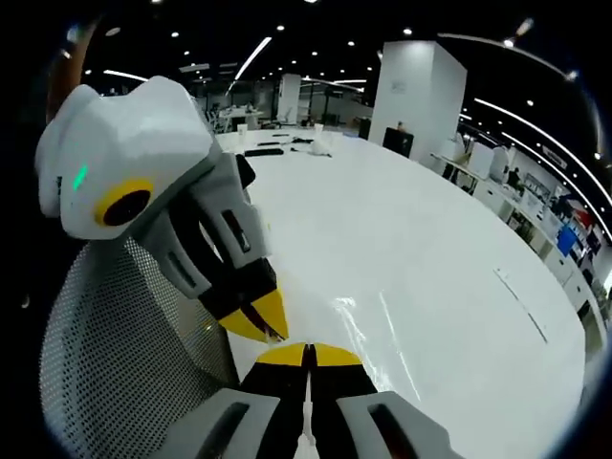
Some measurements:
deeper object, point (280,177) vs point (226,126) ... point (226,126)
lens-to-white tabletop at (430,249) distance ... 38.4 centimeters
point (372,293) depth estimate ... 28.0 centimeters
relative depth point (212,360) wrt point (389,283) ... -12.1 centimeters
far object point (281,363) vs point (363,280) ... point (363,280)
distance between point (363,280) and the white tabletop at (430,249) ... 20.8 centimeters
